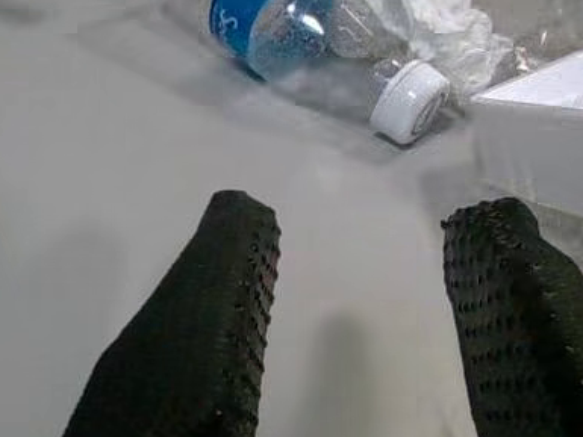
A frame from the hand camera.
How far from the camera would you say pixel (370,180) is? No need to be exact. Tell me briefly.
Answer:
Pixel (370,180) sits 0.21 m from the camera.
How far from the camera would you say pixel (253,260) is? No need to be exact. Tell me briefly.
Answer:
Pixel (253,260) sits 0.08 m from the camera.
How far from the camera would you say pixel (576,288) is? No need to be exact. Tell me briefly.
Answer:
Pixel (576,288) sits 0.07 m from the camera.
